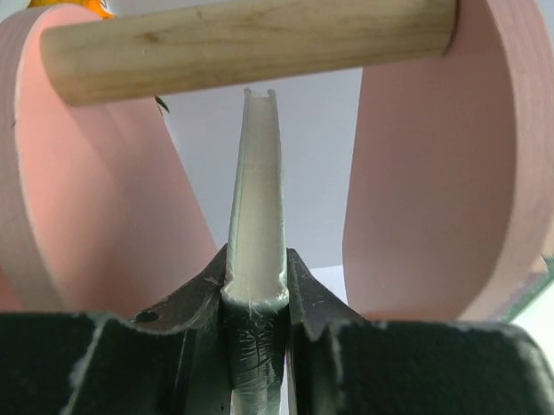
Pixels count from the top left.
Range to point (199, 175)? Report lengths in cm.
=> 65.6 cm
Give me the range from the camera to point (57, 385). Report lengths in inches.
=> 1.2 in
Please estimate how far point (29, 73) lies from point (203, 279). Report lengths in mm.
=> 92 mm
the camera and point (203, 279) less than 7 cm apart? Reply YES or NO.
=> NO
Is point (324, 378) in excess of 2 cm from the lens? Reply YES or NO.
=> YES
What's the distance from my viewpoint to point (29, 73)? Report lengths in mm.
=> 117 mm
